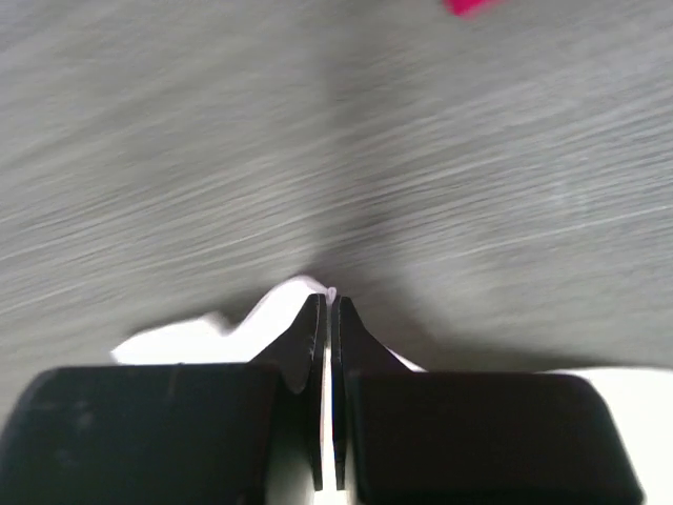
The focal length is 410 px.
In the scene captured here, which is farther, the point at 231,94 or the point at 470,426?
the point at 231,94

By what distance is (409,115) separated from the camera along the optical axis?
0.478ft

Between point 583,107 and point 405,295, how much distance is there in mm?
96

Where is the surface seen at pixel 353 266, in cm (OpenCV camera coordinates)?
(0.7, 0.6, 18.0)

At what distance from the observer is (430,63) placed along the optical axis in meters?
0.14

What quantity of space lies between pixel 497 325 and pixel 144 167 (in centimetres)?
16.9

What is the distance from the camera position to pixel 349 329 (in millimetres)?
104

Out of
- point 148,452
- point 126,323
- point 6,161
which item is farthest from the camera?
point 126,323

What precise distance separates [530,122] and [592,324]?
9.0 centimetres

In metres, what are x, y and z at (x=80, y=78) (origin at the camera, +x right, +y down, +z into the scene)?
(-0.105, -0.070, 0.165)

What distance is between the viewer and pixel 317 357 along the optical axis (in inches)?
3.38

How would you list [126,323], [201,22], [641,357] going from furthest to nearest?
[126,323] > [641,357] > [201,22]

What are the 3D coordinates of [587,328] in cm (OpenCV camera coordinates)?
(10.4, 3.2, 17.0)

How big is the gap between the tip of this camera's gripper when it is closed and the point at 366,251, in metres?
0.04

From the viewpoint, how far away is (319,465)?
72 millimetres

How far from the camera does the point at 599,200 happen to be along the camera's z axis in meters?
0.14

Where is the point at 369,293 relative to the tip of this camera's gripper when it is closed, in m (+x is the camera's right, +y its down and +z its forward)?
(0.017, 0.000, 0.035)

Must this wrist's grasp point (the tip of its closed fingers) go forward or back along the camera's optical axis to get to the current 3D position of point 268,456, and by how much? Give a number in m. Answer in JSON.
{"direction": "back", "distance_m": 0.113}

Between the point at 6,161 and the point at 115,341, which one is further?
the point at 115,341

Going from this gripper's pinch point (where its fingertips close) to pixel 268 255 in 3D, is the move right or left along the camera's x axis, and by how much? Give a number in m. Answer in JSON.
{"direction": "left", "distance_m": 0.029}

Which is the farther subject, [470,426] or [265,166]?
[265,166]

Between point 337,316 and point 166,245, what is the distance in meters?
0.12

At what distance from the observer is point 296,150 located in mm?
161

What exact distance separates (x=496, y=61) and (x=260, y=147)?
3.55 inches

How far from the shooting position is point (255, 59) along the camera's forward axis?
0.15 metres

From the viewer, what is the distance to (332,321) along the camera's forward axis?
0.11 meters

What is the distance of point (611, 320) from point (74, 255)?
0.837 feet
